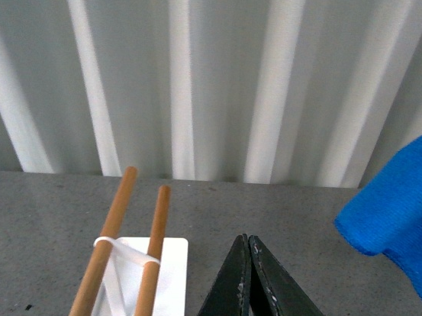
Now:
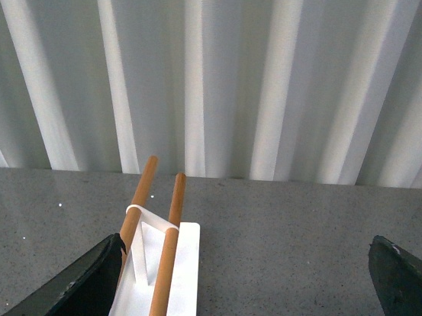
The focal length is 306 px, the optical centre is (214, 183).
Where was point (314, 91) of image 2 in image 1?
[317, 86]
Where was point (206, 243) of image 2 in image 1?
[195, 263]
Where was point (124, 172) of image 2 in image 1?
[105, 174]
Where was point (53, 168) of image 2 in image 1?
[24, 170]
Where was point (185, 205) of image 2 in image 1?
[170, 218]
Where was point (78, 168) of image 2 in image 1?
[53, 170]
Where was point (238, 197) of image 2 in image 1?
[231, 204]
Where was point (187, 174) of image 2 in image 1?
[174, 177]
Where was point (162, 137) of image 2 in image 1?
[147, 136]
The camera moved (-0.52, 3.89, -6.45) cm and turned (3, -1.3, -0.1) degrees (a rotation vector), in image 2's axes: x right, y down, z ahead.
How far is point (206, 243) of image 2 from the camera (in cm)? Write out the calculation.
Match in image 1: (195, 263)
Lens distortion: small
Without the rotation = (195, 263) rotated by (-3, 1.3, 0.1) degrees = (202, 280)
Parallax in y = 280 − 243 = 37 px
Pixels from centre = 280 − 183 = 97 px
Depth = (focal length × move down − pixels from centre × move ahead) ÷ parallax = (306 × 3.89 − 97 × (-6.45)) ÷ 37 = (1190.34 − (-625.65)) ÷ 37 = 1815.99 ÷ 37 = 49.1 cm
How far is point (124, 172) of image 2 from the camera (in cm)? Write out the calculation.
Match in image 1: (105, 174)
Lens distortion: small
Without the rotation = (105, 174) rotated by (-3, 1.3, 0.1) degrees = (113, 190)
Parallax in y = 190 − 172 = 18 px
Pixels from centre = 190 − 183 = 7 px
Depth = (focal length × move down − pixels from centre × move ahead) ÷ parallax = (306 × 3.89 − 7 × (-6.45)) ÷ 18 = (1190.34 − (-45.15)) ÷ 18 = 1235.49 ÷ 18 = 68.6 cm
